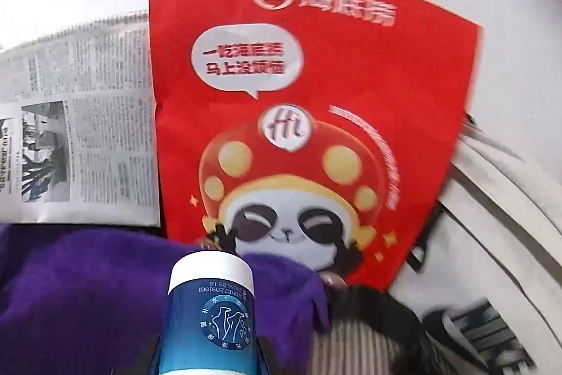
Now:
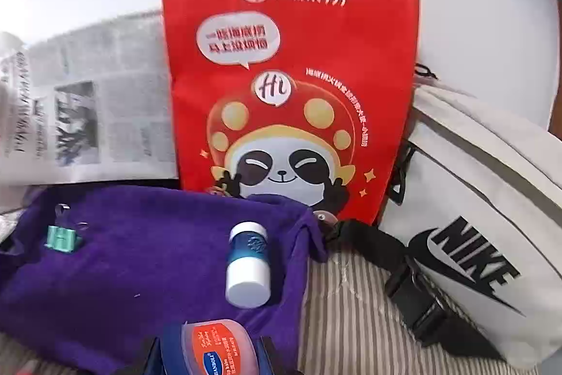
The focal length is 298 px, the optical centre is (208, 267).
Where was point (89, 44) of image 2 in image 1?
[60, 54]
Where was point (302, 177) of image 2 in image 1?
[310, 237]
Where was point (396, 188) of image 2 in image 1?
[418, 254]
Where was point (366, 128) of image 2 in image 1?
[396, 188]
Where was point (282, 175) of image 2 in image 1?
[287, 233]
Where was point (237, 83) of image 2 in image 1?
[240, 117]
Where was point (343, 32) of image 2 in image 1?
[383, 62]
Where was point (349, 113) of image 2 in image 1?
[378, 167]
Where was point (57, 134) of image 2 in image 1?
[22, 162]
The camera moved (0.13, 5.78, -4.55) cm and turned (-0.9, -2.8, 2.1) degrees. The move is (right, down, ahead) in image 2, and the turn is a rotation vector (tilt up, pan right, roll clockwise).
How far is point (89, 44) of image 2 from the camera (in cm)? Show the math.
In image 1: (60, 54)
Lens distortion: too large to triangulate
Estimated depth ≈ 23.6 cm
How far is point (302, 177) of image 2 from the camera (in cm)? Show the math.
In image 1: (310, 237)
Lens distortion: too large to triangulate
Estimated depth ≈ 27.9 cm
